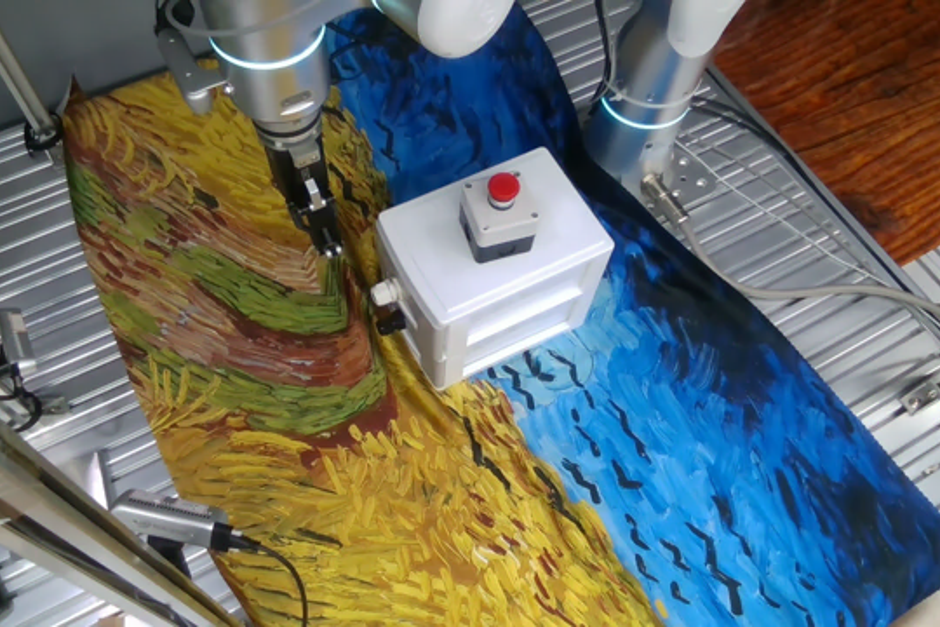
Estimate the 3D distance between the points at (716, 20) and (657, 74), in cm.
9.6
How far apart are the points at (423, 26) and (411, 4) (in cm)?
1.9
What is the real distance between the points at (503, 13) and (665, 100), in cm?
44.9
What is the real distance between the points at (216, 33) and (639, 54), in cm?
55.0
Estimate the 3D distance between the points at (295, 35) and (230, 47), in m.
0.055
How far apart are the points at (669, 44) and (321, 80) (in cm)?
45.2
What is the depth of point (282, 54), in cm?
67.0
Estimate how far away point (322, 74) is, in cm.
72.9
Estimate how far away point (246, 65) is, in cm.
69.1
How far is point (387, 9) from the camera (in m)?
0.649
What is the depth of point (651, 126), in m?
1.076
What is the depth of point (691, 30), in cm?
92.1
